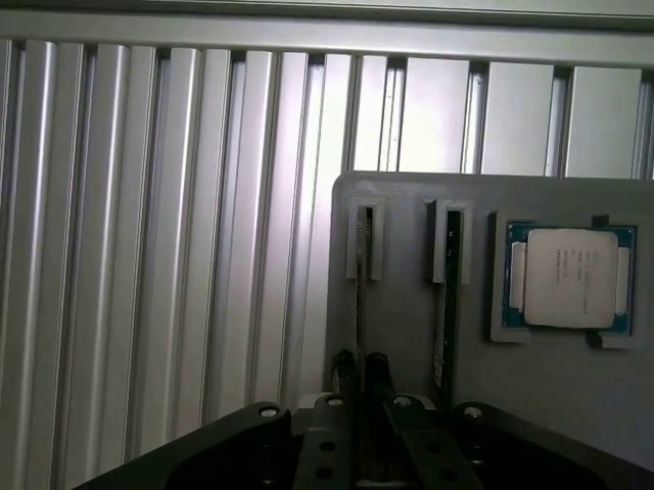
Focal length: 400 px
please estimate depth for the grey holder tray at (409, 338)
In inches, please.
Answer: 7.5
Estimate how far from the lens point (56, 439) is. In inches, please.
Answer: 8.2
Find the distance between point (92, 74) and point (183, 444). In inches, please.
Answer: 8.2
If I'm looking through this camera, how far away is point (370, 292)? In inches, please.
Answer: 7.6
whether the processor at (569, 279) is farther from the viewer than point (269, 386)
Answer: No.
